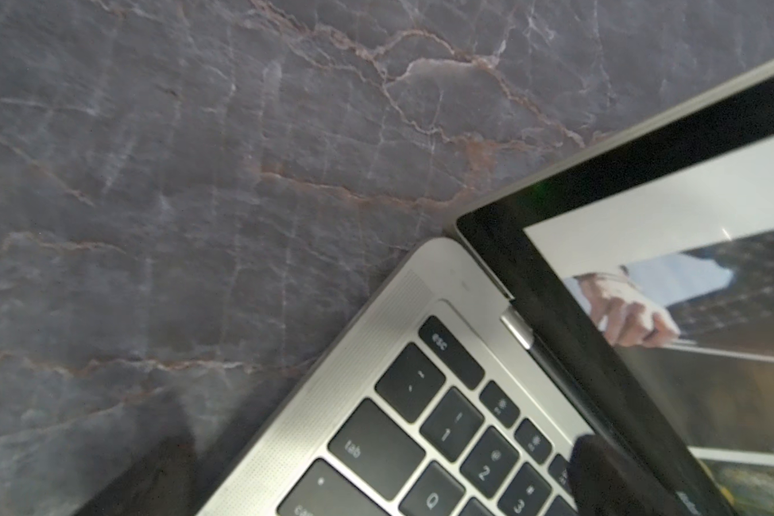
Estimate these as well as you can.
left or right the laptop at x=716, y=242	right
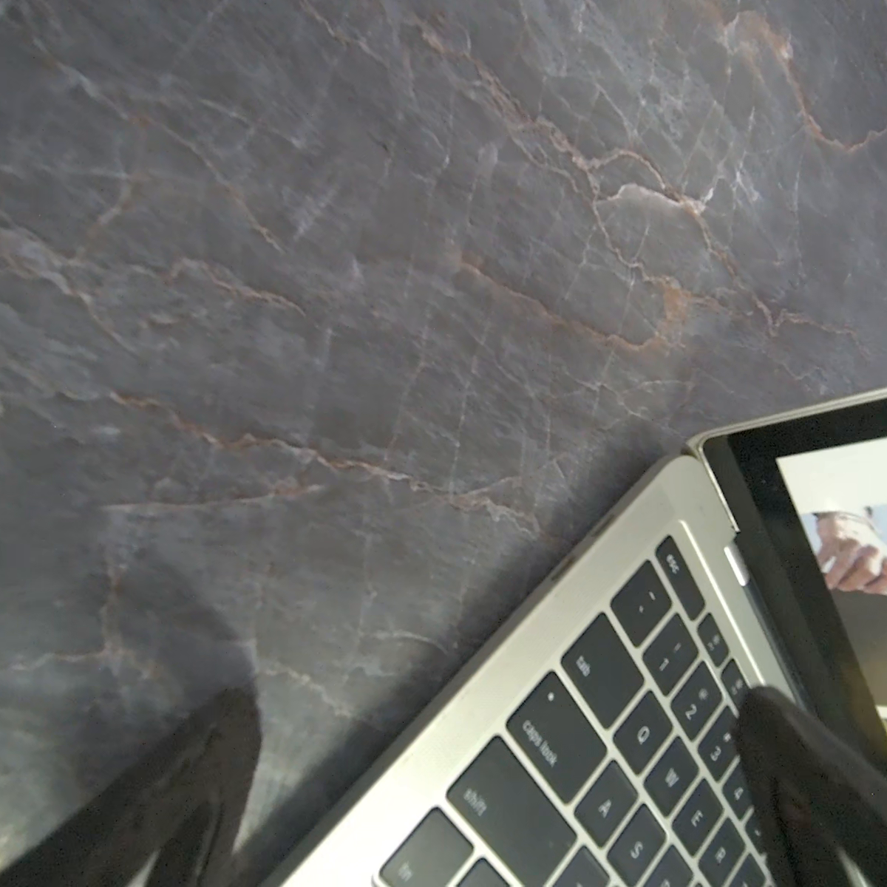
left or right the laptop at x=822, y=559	right
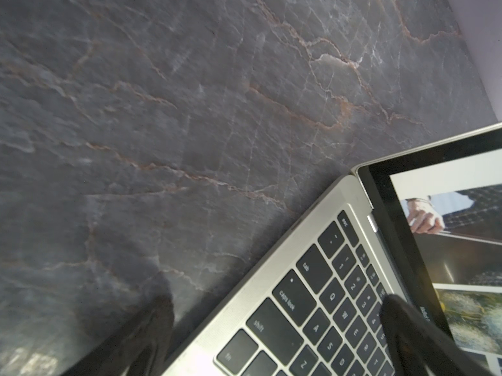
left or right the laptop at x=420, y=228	right
